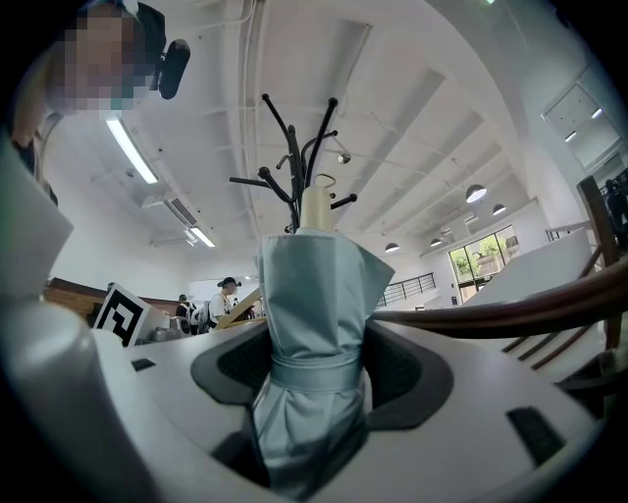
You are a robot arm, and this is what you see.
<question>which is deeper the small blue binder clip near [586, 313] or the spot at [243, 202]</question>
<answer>not in this picture</answer>
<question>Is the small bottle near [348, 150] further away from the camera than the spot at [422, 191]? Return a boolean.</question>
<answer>no small bottle in this image</answer>
<question>Work out how far the spot at [349, 321] is from the spot at [381, 158]. Measure in centimeters.</question>
<answer>349 cm</answer>
<question>Find the distance between the spot at [419, 139] and the camera. Measure in centimeters.</question>
<answer>219 cm</answer>
